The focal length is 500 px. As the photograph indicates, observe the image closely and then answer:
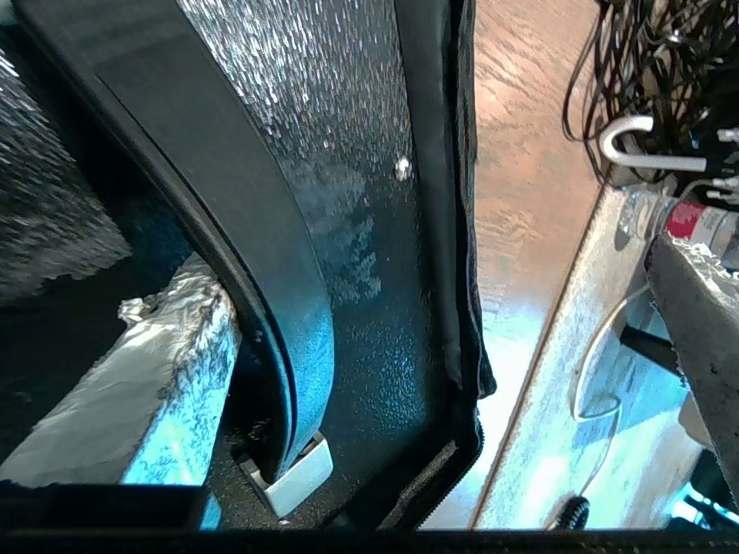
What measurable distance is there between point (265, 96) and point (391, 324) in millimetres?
199

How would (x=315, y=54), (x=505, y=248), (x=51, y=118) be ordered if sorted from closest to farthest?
1. (x=51, y=118)
2. (x=315, y=54)
3. (x=505, y=248)

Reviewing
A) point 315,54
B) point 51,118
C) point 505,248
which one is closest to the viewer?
point 51,118

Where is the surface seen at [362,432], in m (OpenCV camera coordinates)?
(-0.005, 0.134, 0.431)

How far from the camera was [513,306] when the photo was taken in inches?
22.91

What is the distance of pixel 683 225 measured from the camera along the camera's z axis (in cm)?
60.7

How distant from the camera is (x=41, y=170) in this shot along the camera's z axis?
0.751 feet

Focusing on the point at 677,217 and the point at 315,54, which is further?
the point at 677,217

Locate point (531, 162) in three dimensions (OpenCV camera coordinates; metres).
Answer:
(0.169, -0.119, 0.504)

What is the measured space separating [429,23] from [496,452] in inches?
22.70

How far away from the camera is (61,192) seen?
23.7cm

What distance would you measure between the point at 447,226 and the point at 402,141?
7.6cm

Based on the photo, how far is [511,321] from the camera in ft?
1.937

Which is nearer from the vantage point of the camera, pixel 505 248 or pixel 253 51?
pixel 253 51

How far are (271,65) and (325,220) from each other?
9.3cm

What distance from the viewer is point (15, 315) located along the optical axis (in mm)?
244

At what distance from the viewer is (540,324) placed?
2.101 feet

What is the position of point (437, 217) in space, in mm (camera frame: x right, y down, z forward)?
(52, -45, 376)

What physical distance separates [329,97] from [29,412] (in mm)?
229

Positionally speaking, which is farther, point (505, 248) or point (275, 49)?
point (505, 248)

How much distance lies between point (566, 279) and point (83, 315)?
0.555m

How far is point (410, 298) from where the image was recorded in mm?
407

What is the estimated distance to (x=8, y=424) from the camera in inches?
10.18
